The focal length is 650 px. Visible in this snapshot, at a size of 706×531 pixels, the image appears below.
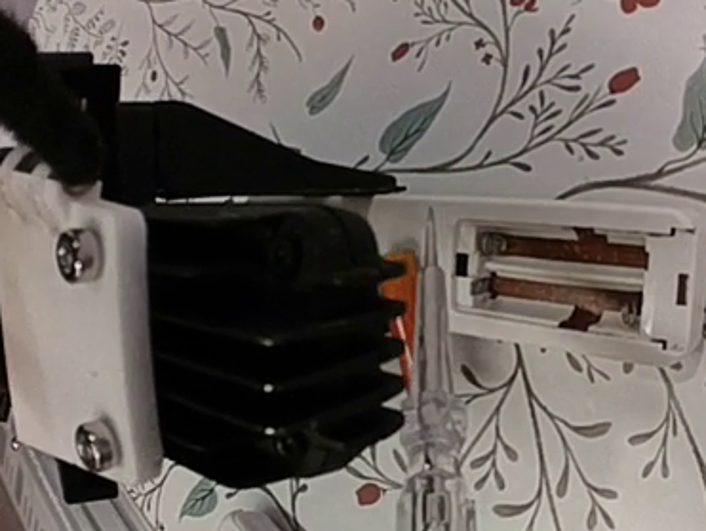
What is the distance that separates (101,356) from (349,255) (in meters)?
0.034

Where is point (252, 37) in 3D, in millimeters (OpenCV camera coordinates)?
(-47, -101, 277)

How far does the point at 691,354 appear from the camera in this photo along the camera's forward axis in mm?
130

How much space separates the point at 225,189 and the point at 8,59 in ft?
0.324

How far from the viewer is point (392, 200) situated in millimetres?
177

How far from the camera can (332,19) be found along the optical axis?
0.243 m

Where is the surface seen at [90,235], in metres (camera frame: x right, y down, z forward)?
(-0.032, -0.004, 0.076)

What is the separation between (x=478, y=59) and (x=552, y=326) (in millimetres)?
92

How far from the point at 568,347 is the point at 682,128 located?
0.064 metres

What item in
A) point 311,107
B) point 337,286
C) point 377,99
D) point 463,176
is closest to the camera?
point 337,286

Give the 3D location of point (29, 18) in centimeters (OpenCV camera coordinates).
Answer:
(-33.5, -25.1, 58.0)

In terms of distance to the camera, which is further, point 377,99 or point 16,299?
point 377,99

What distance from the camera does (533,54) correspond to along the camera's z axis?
181 mm

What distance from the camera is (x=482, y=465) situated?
0.573ft

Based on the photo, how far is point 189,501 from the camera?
265 mm

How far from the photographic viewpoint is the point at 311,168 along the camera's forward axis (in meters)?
0.157

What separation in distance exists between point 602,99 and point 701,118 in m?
0.029

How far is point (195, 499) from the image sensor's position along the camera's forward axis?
26.3cm

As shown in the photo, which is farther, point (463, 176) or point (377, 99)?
point (377, 99)

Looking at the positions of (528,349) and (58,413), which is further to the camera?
(528,349)

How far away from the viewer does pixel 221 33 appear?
29.5cm

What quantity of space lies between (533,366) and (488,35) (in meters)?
0.103

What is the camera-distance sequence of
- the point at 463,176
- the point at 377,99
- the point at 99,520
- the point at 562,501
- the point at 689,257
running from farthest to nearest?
the point at 99,520 → the point at 377,99 → the point at 463,176 → the point at 562,501 → the point at 689,257
